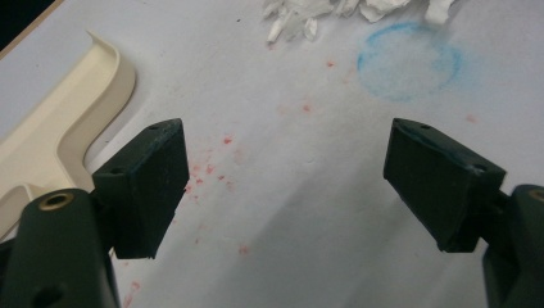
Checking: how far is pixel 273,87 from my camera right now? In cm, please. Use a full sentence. The camera sees pixel 273,87 at a depth of 16 cm.
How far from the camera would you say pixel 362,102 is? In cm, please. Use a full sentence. Relative to the camera, pixel 362,102 sits at a depth of 13 cm.
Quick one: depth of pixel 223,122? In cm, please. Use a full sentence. The depth of pixel 223,122 is 16 cm.
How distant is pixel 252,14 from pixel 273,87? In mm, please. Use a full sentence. In the real scene, pixel 273,87 and pixel 252,14 are separated by 71 mm, point to point.
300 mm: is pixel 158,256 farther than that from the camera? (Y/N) N
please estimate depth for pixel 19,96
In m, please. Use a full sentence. From the lens, pixel 19,96 is about 0.26 m away.
